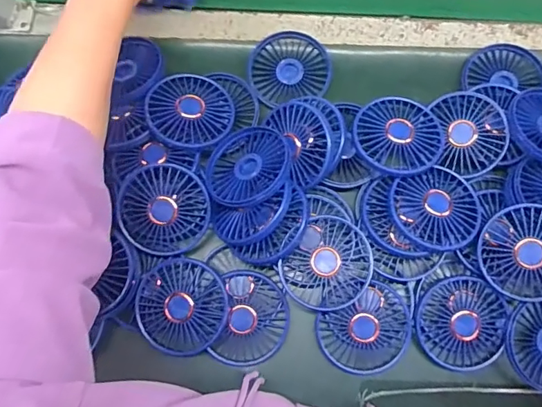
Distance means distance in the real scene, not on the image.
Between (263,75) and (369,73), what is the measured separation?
0.116m

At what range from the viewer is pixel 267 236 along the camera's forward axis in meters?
0.450

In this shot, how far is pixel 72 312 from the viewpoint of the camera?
29.6cm

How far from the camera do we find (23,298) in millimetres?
276

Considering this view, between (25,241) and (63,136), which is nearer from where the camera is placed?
(25,241)

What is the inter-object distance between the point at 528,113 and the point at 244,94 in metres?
0.286

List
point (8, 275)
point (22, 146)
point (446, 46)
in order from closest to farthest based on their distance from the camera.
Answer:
1. point (8, 275)
2. point (22, 146)
3. point (446, 46)

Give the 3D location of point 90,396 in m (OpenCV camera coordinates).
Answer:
(-0.100, 0.107, 0.271)

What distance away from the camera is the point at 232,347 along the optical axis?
18.10 inches

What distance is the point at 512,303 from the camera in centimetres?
43.8

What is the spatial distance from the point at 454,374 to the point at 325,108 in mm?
282

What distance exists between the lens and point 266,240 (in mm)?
453

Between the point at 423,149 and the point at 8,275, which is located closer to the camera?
the point at 8,275

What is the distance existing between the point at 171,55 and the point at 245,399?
35.1cm

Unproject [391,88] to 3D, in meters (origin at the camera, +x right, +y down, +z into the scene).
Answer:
(0.132, -0.126, 0.520)

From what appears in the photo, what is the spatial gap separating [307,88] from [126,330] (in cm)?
30.4

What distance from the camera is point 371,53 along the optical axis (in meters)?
0.526

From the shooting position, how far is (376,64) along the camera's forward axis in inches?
20.66

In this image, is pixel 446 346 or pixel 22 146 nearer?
pixel 22 146

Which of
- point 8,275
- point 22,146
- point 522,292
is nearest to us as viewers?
point 8,275

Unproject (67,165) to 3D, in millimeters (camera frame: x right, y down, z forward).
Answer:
(-147, -28, 352)

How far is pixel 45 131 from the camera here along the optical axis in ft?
1.126

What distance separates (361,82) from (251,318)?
0.903ft
